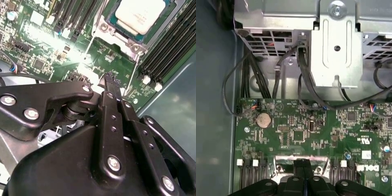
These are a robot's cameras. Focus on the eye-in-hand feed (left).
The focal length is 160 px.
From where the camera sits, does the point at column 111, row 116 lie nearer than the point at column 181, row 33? yes
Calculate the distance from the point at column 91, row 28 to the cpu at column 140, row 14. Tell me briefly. Best guess: 5.7 cm.
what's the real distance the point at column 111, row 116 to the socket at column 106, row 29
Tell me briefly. Roughly 12.8 cm.
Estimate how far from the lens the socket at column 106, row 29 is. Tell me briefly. About 18.5 cm from the camera.
